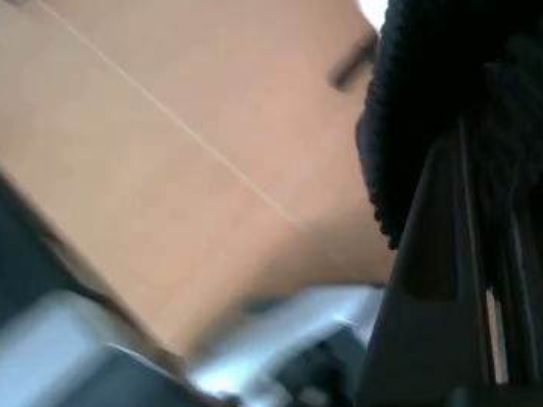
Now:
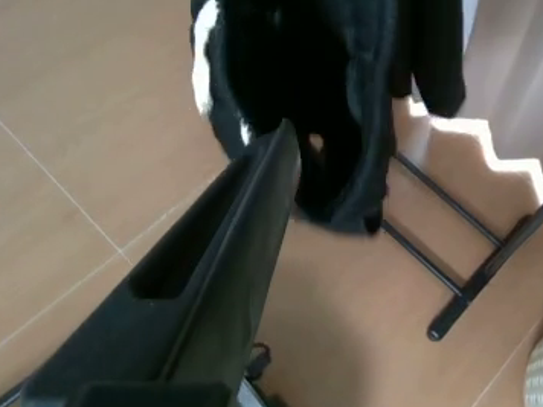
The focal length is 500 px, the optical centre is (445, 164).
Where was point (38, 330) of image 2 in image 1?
[225, 273]
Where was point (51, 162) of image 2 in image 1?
[204, 130]
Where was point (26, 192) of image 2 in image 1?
[191, 159]
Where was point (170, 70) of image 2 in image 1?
[286, 31]
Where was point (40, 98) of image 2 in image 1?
[184, 73]
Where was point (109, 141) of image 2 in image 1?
[247, 104]
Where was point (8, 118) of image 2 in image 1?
[163, 95]
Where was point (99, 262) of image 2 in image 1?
[260, 214]
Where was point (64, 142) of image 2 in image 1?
[211, 111]
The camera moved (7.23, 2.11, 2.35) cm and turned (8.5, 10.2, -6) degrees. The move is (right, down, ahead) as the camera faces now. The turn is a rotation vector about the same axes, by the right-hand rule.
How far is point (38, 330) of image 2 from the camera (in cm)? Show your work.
Match in image 1: (225, 273)
Lens distortion: too large to triangulate
Depth by eye ≈ 101.4 cm
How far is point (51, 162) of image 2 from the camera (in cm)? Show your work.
Match in image 1: (204, 130)
Lens distortion: too large to triangulate
Depth by eye ≈ 116.4 cm
